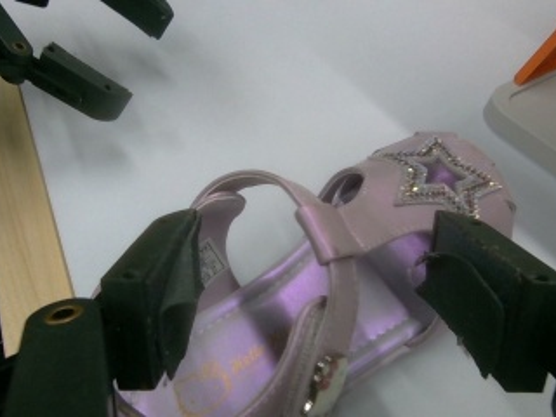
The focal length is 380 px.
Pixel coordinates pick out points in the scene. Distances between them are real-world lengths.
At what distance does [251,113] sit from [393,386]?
0.546 feet

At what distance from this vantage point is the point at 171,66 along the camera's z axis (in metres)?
0.262

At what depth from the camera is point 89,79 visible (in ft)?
0.581

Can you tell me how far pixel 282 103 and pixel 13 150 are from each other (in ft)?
0.547

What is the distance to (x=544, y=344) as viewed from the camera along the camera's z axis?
2.67 inches

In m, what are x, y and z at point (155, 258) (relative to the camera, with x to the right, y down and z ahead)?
(-0.024, 0.010, 0.073)

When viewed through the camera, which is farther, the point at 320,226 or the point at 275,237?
the point at 275,237

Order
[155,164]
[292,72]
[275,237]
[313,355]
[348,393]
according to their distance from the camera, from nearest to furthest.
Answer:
[313,355] < [348,393] < [275,237] < [155,164] < [292,72]

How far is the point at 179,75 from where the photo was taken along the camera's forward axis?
0.256 meters

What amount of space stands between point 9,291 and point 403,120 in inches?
8.92

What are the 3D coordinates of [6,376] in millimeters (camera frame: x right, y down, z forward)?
(-45, 28, 62)

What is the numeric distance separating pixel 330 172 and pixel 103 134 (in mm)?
134

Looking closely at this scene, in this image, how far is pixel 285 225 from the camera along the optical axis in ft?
0.603

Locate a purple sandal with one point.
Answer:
(329, 294)

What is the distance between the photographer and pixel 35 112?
0.232 m

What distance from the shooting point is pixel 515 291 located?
2.68 inches

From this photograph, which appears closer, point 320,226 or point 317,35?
point 320,226

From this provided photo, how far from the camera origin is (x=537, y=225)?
0.180 metres

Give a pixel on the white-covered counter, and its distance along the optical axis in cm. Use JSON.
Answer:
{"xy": [259, 96], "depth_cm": 24.2}
